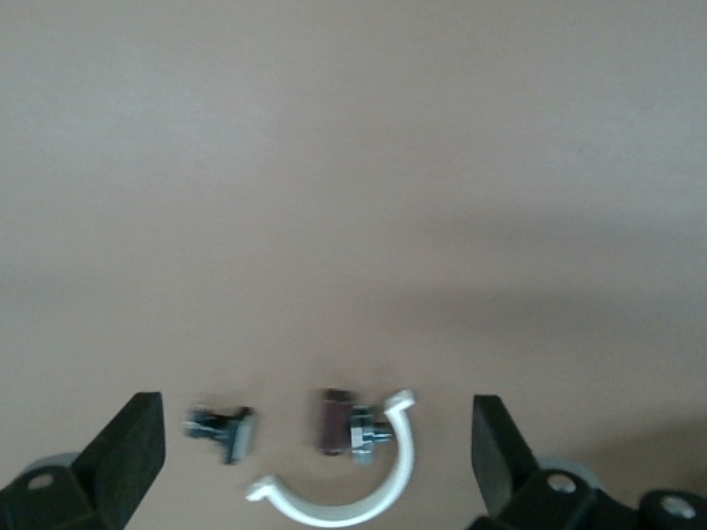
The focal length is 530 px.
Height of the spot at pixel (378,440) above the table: 1.7 centimetres
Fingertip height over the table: 37.4 centimetres
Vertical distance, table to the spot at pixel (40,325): 0.0 centimetres
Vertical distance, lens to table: 53.0 centimetres
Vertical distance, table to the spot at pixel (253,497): 2.1 centimetres
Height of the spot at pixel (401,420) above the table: 2.2 centimetres
